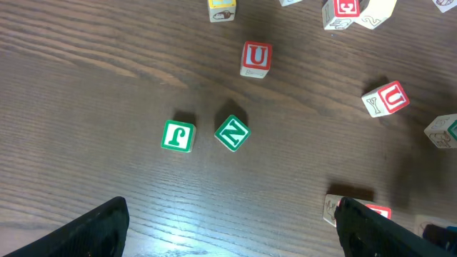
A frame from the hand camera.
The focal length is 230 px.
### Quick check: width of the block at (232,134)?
roughly 0.029 m

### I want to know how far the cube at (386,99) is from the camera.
About 0.260 m from the camera.

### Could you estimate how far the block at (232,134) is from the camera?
The depth is 0.246 m.

